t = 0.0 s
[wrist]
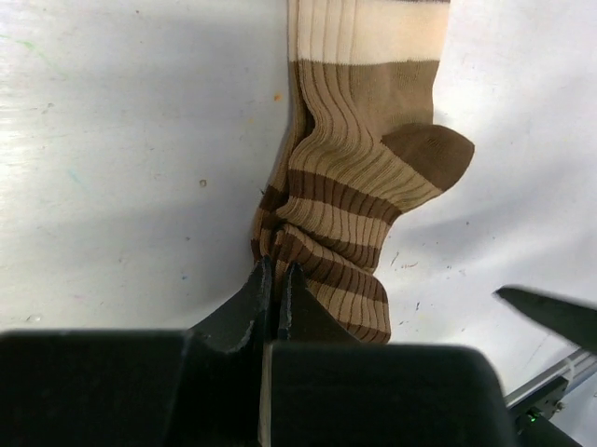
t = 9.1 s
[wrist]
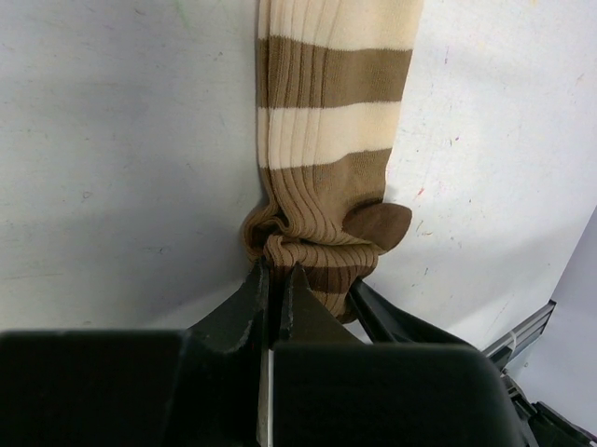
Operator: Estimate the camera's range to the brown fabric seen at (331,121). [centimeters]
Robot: 15.0 cm
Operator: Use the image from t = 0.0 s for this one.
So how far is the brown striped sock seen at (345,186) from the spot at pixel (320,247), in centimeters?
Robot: 2.8 cm
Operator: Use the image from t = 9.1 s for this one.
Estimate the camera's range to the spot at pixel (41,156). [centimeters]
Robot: 10.1 cm
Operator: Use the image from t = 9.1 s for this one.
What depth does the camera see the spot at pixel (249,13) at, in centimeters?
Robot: 12.0 cm
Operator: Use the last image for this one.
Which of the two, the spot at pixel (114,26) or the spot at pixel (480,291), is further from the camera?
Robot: The spot at pixel (480,291)
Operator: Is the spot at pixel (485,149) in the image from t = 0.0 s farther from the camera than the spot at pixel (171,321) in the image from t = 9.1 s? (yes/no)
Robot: Yes
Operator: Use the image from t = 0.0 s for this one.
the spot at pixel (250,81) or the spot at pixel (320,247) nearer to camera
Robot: The spot at pixel (250,81)
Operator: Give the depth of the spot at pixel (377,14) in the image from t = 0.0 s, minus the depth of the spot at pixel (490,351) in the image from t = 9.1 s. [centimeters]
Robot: -36.4 cm
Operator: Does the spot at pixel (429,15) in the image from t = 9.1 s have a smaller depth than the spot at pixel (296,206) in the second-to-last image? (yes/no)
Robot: No
